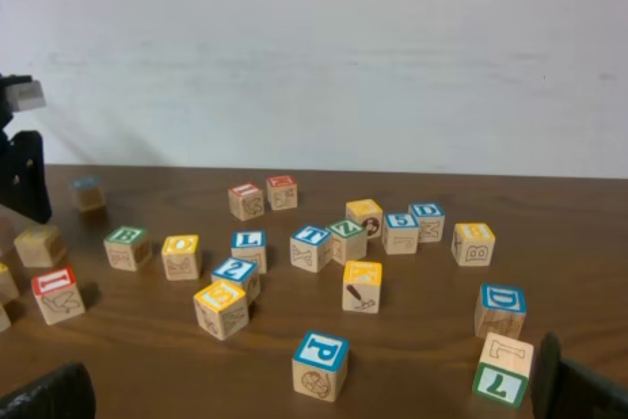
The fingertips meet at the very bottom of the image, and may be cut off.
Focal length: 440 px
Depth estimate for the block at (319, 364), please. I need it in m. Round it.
0.28 m
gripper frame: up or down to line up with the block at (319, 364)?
down
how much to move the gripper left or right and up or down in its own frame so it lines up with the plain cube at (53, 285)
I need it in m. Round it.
left 0.21 m; down 0.11 m
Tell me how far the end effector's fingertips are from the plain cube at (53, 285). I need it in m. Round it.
0.33 m
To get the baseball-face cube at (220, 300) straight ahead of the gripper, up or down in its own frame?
down
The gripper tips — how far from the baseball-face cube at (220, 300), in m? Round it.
0.25 m
